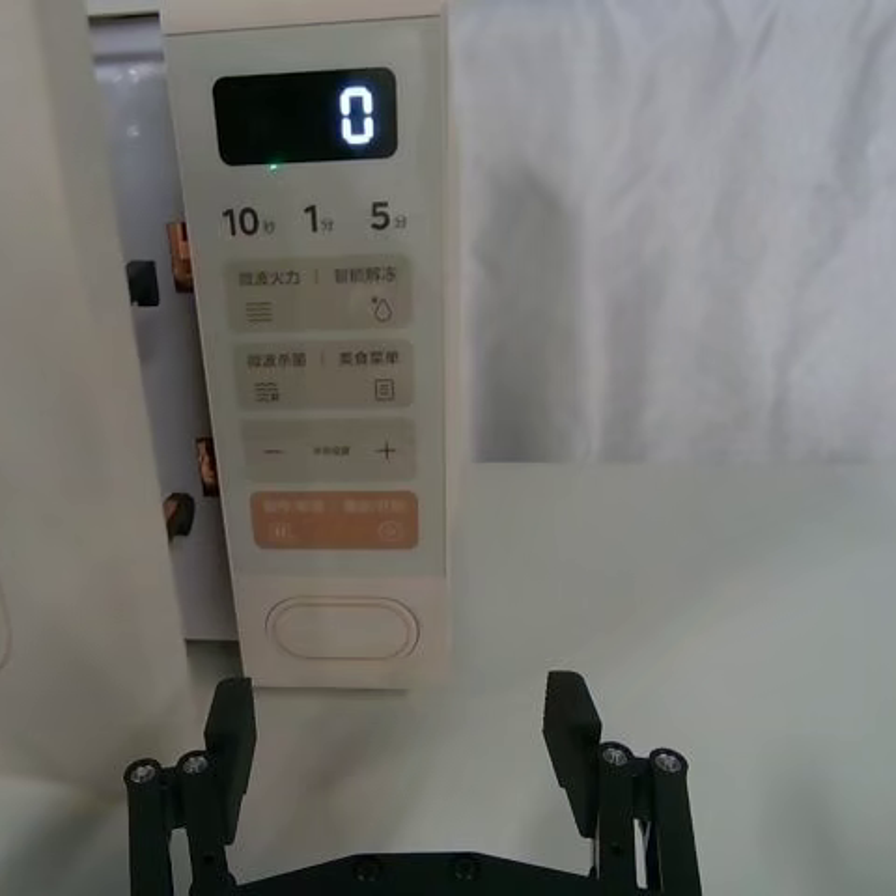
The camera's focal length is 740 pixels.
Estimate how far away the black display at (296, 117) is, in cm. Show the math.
True size ≈ 5.1 cm
Edges: (216, 122), (393, 111)
Size in the image = √((393 - 216)² + (122 - 111)²) = 177 px
Depth = focal length × true size / size in the image = 740 × 5.1 / 177 = 21.3 cm
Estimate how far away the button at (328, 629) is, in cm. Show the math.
True size ≈ 5.7 cm
Edges: (267, 629), (417, 629)
Size in the image = 417 - 267 = 150 px
Depth = focal length × true size / size in the image = 740 × 5.7 / 150 = 28.1 cm
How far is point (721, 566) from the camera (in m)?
0.39
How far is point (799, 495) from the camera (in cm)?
45.4
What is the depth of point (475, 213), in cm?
54.1
